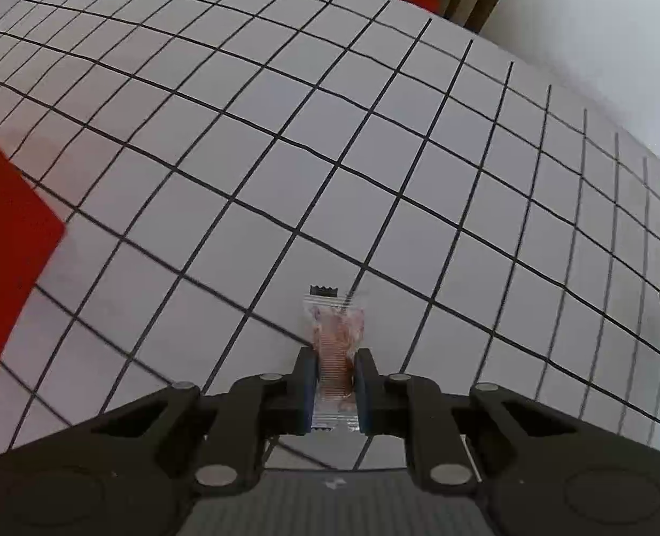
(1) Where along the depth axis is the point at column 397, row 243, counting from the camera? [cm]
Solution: 20.4cm
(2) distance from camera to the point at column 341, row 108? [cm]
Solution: 23.0cm
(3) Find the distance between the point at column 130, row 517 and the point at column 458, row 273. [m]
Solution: 0.189m
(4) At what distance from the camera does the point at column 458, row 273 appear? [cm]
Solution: 20.4cm
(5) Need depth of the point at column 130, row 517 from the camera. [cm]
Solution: 4.6cm
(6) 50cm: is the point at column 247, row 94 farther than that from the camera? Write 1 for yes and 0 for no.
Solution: 0
